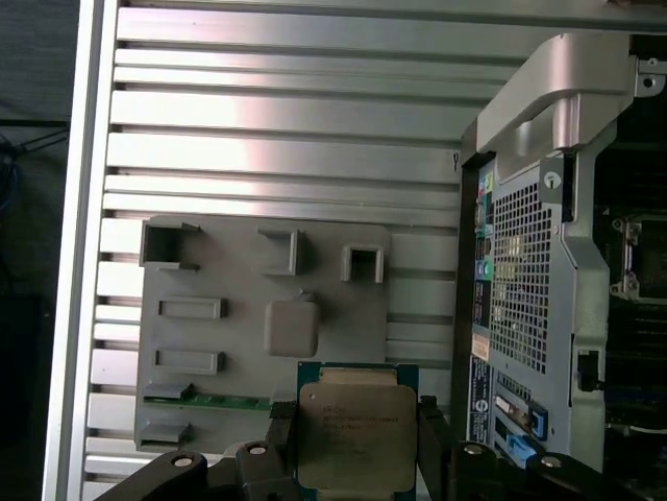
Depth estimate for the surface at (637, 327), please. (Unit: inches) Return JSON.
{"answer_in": 13.5}
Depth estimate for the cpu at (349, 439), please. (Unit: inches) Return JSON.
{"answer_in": 5.8}
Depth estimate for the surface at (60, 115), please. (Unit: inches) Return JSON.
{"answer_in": 50.0}
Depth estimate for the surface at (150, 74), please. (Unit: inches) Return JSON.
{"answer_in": 15.1}
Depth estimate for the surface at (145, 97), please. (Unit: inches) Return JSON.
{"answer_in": 15.1}
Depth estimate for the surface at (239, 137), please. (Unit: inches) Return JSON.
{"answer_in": 14.9}
